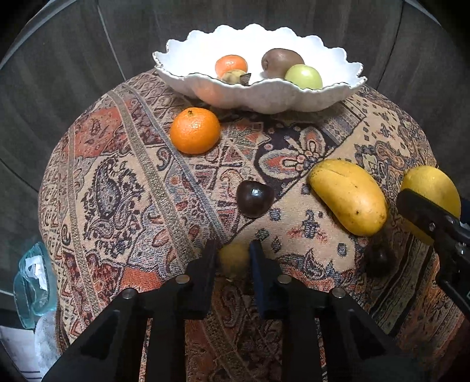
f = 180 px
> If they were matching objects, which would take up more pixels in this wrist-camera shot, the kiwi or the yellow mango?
the yellow mango
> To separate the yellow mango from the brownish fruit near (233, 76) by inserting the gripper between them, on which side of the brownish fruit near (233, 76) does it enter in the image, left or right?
right
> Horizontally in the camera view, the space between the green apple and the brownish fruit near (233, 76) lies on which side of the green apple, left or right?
left
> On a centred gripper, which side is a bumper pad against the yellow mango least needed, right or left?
left
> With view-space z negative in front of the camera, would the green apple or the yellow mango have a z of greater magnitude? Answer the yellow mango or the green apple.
the green apple
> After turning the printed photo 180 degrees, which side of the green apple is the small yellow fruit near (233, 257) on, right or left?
right
